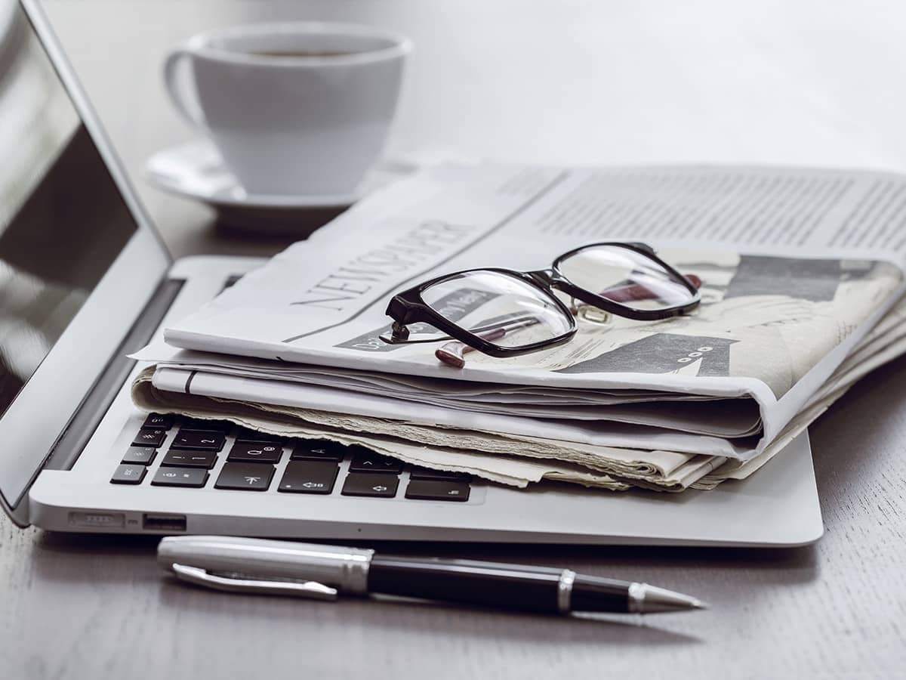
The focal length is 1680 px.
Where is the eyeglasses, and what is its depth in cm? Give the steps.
Location: (535, 304)
Endpoints: (380, 337), (696, 282)
Size in the image = √((696 - 380)² + (337 - 282)²) = 321 px
Real size ≈ 10.6 cm
Distance = focal length · real size / size in the image = 1680 · 10.6 / 321 = 55.5 cm
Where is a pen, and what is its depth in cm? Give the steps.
Location: (402, 576)
Endpoints: (158, 554), (701, 604)
Size in the image = √((701 - 158)² + (604 - 554)²) = 545 px
Real size ≈ 14.9 cm
Distance = focal length · real size / size in the image = 1680 · 14.9 / 545 = 45.9 cm
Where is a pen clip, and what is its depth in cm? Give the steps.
Location: (254, 585)
Endpoints: (173, 572), (336, 594)
Size in the image = √((336 - 173)² + (594 - 572)²) = 164 px
Real size ≈ 4.5 cm
Distance = focal length · real size / size in the image = 1680 · 4.5 / 164 = 46.1 cm
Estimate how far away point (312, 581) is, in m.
0.46
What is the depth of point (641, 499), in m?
0.49
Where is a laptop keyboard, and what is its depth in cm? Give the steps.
Location: (266, 459)
Endpoints: (127, 449), (469, 484)
Size in the image = √((469 - 127)² + (484 - 449)²) = 344 px
Real size ≈ 10.2 cm
Distance = focal length · real size / size in the image = 1680 · 10.2 / 344 = 49.8 cm
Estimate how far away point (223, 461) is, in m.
0.50
